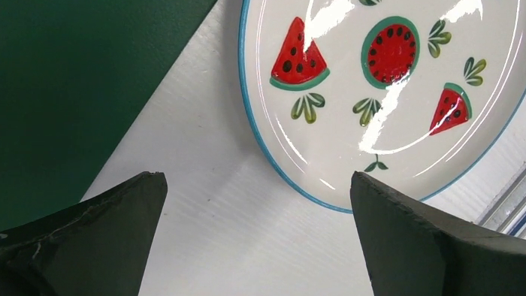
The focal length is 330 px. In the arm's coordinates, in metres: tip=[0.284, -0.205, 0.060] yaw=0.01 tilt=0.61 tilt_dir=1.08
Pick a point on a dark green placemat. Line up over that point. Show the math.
Dark green placemat: at (64, 30)
Spot straight below the gripper: (232, 147)
Error right in the picture: about -0.075 m
Error up in the picture: about 0.065 m
Picture right, in the arm's axes = (cos(yaw), sin(yaw)) = (cos(0.01), sin(0.01)) = (1.000, 0.010)
Picture up, in the arm's axes = (-sin(yaw), cos(yaw)) = (-0.010, 1.000)
Move = error right * picture right + error up * picture up = -0.075 * (1.000, 0.010) + 0.065 * (-0.010, 1.000) = (-0.076, 0.064) m
New position = tip + move = (0.284, -0.205) + (-0.076, 0.064) = (0.208, -0.141) m
Length of the move = sqrt((-0.076)^2 + 0.064^2) = 0.099 m
Already lined up (within 0.02 m)? 0.099 >= 0.02, so no
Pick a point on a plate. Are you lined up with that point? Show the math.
Plate: at (392, 42)
Spot straight below the gripper: (232, 147)
Error right in the picture: about 0.096 m
Error up in the picture: about 0.057 m
Picture right, in the arm's axes = (cos(yaw), sin(yaw)) = (cos(0.01), sin(0.01)) = (1.000, 0.010)
Picture up, in the arm's axes = (-sin(yaw), cos(yaw)) = (-0.010, 1.000)
Move = error right * picture right + error up * picture up = 0.096 * (1.000, 0.010) + 0.057 * (-0.010, 1.000) = (0.095, 0.058) m
New position = tip + move = (0.284, -0.205) + (0.095, 0.058) = (0.379, -0.147) m
Length of the move = sqrt(0.095^2 + 0.058^2) = 0.111 m
Lined up (within 0.02 m)? 0.111 >= 0.02, so no
